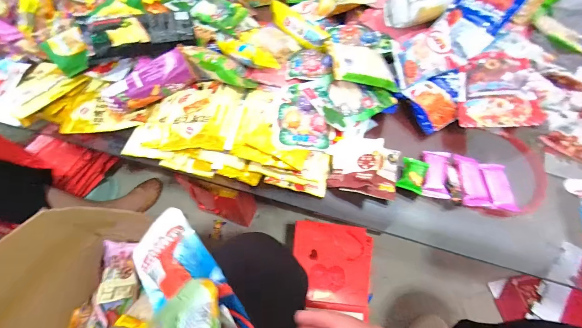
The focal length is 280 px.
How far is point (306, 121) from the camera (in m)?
0.495
